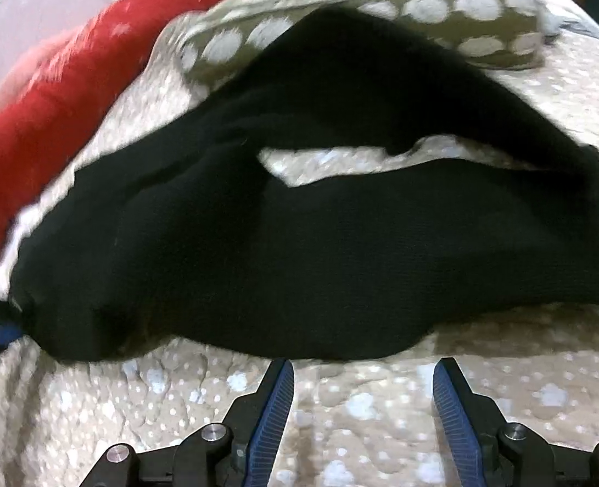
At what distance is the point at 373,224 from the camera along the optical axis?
0.530 ft

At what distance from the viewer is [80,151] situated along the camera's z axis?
18.46 inches

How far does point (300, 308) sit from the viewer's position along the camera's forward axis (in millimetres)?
150

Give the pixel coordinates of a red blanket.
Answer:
[79,82]

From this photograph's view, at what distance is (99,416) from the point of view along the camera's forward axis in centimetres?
15.9

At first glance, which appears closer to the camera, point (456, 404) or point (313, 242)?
point (456, 404)

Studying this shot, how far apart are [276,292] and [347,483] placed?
0.294 ft

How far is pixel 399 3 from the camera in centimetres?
24.9

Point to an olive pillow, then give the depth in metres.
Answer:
[409,17], 0.252 metres

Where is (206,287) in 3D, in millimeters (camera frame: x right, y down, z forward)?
(-43, 19, 152)

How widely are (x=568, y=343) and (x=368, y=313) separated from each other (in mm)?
93

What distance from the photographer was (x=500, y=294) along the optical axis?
0.117 m

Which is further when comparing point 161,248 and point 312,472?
point 161,248

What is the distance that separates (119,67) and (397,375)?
58.2 centimetres

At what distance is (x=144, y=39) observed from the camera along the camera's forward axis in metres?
0.455

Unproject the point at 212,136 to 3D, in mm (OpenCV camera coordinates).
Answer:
(-71, -85, 256)

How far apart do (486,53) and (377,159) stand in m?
0.188

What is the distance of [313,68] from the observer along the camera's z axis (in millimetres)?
213

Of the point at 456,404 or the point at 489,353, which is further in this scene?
the point at 489,353

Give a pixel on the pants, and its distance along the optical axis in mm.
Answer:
(355,254), 155 mm
